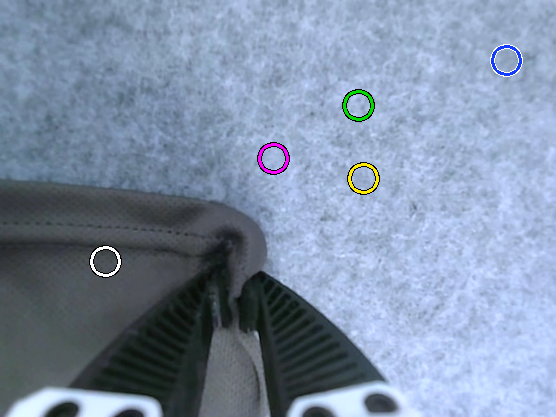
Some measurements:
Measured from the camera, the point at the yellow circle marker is 0.122 metres away.
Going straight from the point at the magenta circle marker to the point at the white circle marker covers 0.056 metres.
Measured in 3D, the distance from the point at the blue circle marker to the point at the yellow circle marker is 0.056 metres.
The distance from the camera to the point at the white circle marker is 0.109 metres.
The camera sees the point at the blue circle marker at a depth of 0.120 metres.
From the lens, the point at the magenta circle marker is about 0.120 metres away.
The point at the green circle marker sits 0.120 metres from the camera.
